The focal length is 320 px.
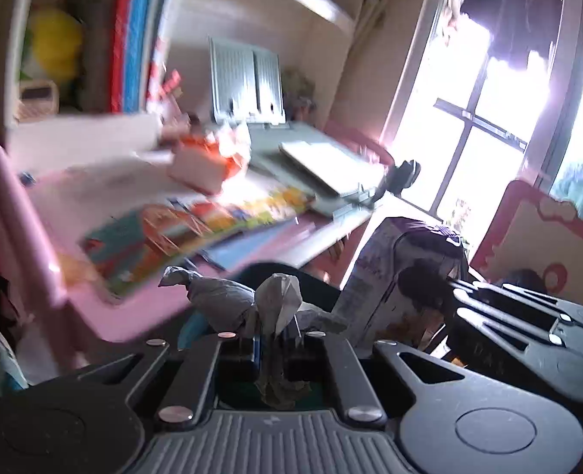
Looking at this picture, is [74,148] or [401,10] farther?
[401,10]

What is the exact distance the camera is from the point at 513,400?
55 millimetres

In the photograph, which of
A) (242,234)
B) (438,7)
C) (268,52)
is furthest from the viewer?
(438,7)

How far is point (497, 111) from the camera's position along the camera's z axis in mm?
2191

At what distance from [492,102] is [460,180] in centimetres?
77.4

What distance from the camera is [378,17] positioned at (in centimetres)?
103.1

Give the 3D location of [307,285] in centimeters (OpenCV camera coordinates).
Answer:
(2.1, 6.3, 42.1)

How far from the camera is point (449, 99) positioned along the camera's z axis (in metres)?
2.37

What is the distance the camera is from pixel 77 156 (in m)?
0.46

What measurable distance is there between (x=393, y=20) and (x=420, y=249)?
126.5cm

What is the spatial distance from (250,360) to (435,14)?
149.2cm

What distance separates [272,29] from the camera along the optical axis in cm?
95.1

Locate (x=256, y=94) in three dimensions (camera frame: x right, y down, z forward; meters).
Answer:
(-0.097, -0.413, 0.867)

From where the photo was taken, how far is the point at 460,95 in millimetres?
2308

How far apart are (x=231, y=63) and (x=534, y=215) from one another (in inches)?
43.34

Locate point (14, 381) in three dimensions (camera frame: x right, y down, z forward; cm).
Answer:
(-55.3, 29.3, 41.4)

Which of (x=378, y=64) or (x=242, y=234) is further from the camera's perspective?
(x=378, y=64)

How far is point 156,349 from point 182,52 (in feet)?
2.86

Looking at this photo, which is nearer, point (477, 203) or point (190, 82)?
point (190, 82)

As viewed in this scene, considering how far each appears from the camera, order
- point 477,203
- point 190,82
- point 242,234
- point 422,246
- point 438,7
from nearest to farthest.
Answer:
1. point 422,246
2. point 242,234
3. point 190,82
4. point 438,7
5. point 477,203

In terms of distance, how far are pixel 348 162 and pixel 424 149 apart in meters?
2.18

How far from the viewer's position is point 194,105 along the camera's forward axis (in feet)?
2.58

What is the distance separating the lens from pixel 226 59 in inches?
29.30
